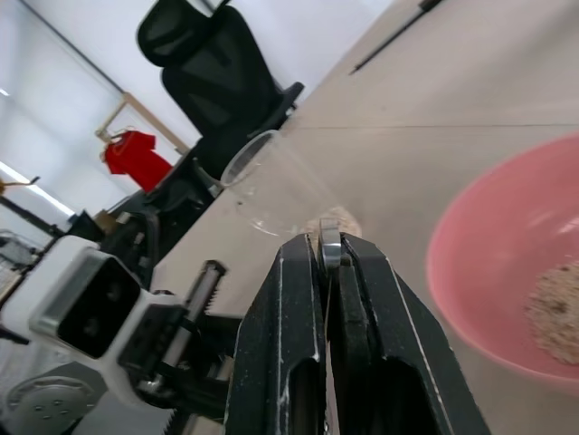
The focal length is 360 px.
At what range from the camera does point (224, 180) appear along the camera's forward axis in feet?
0.95

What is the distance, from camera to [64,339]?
0.15 meters

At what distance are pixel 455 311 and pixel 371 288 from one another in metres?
0.12

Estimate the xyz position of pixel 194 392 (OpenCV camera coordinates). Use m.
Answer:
(-0.046, 0.088, 0.177)

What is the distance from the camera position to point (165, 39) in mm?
1048

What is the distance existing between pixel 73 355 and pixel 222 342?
0.241ft

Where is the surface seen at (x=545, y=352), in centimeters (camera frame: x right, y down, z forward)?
(12.0, 6.3, 16.3)

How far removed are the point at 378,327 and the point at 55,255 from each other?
6.70 inches

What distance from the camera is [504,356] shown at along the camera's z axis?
144 mm

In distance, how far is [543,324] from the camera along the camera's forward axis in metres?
0.17

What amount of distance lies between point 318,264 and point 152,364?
0.442 ft

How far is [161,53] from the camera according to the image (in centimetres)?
108.3

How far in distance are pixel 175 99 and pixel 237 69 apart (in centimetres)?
27.8

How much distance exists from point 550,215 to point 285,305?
7.56 inches

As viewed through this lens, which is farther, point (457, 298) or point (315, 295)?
point (457, 298)

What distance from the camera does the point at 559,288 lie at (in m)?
0.18

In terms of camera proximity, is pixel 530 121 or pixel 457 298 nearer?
pixel 457 298

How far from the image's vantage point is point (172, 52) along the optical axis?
42.43 inches

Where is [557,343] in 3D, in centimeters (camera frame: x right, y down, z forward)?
(12.5, 5.8, 16.2)

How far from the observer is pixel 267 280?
7.7 centimetres

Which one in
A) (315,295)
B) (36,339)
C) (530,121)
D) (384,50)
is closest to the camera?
(315,295)

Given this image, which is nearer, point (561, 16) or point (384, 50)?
point (561, 16)

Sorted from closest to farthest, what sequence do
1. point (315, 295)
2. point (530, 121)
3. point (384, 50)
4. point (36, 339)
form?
point (315, 295)
point (36, 339)
point (530, 121)
point (384, 50)
